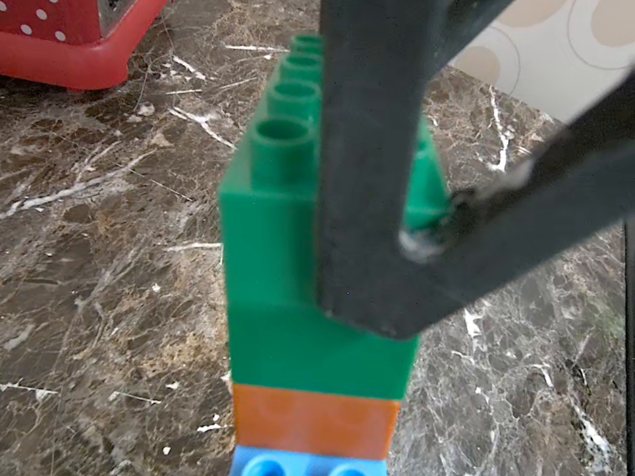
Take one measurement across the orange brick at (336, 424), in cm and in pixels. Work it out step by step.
Real span ≈ 3.0 cm
Edge pixels: (235, 414), (393, 431)
Span in pixels = √((393 - 235)² + (431 - 414)²) = 159 px
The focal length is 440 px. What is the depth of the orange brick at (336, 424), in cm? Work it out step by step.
Distance = focal length × real span / span in pixels = 440 × 3.0 / 159 = 8.3 cm
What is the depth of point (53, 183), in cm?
28.4
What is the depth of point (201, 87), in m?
0.381
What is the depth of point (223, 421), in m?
0.221
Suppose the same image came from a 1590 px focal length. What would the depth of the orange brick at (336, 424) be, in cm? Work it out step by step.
Distance = focal length × real span / span in pixels = 1590 × 3.0 / 159 = 30.0 cm
